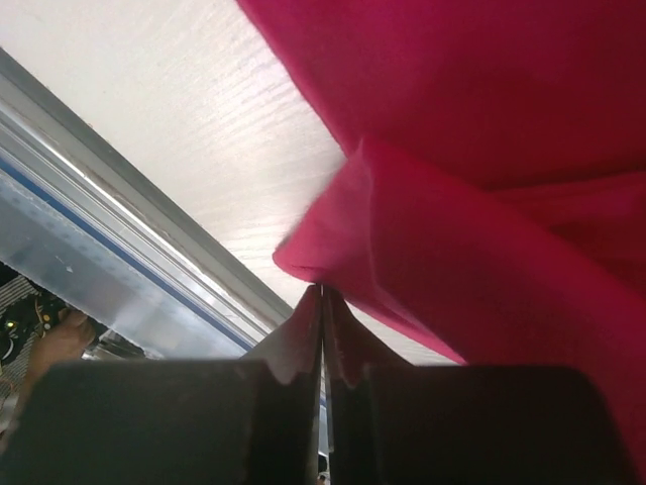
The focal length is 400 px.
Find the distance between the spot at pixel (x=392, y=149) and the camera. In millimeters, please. I'd say 81 mm.
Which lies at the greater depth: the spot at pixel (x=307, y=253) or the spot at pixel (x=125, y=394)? Probably the spot at pixel (x=307, y=253).
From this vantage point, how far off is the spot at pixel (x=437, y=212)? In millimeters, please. Close to 82 mm.
